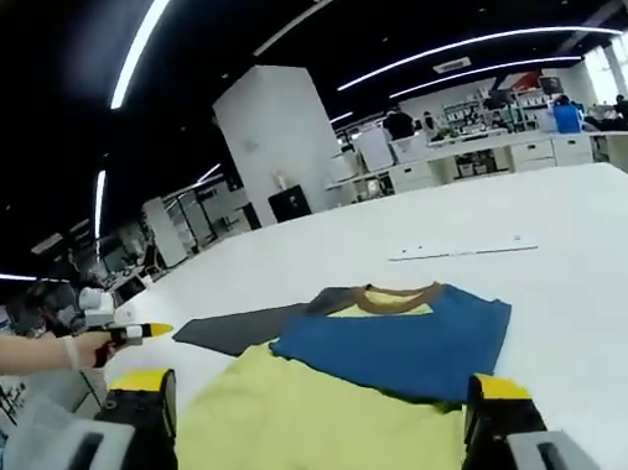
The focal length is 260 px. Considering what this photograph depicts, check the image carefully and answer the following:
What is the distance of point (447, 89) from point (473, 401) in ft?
22.845

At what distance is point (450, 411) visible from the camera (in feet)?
0.518

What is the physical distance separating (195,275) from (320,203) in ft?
6.817

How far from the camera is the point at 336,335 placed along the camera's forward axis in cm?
32.8

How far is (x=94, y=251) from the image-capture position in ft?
14.247

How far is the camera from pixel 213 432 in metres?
0.222

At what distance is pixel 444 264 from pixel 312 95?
3.454 metres

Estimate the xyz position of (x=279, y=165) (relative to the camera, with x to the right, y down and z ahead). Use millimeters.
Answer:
(-401, -815, 2945)

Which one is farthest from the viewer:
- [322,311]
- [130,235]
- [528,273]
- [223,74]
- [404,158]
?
[130,235]

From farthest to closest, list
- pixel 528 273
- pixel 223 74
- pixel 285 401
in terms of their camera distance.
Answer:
pixel 223 74 > pixel 528 273 > pixel 285 401

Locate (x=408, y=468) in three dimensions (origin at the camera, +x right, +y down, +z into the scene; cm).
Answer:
(7.0, 17.1, 12.5)

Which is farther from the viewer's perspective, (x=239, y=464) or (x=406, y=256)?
(x=406, y=256)

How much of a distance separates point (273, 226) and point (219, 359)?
3.863 feet

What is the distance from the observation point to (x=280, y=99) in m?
2.800

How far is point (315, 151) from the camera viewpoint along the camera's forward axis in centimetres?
310.8

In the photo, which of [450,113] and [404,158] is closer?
[404,158]

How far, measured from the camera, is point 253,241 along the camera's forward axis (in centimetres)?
131.7

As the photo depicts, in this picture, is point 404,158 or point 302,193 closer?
point 404,158

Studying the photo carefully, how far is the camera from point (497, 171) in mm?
3691

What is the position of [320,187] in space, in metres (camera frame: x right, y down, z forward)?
(0.072, -0.561, 3.041)

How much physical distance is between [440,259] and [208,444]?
0.450m

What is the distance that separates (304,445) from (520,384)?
0.668ft

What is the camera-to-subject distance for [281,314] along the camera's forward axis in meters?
0.456
